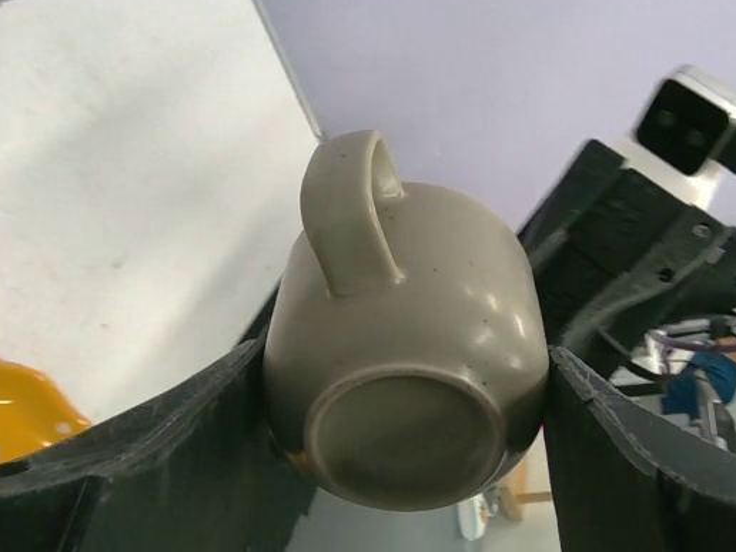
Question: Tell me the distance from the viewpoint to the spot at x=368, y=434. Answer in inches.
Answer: 4.5 inches

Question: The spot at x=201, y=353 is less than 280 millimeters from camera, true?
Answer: no

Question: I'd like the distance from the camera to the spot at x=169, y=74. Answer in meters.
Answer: 0.523 meters

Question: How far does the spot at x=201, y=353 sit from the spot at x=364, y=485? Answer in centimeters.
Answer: 39.6 centimeters

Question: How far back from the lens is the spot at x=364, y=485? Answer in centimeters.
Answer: 12.2 centimeters

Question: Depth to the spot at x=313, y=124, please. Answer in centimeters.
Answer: 74.2 centimeters

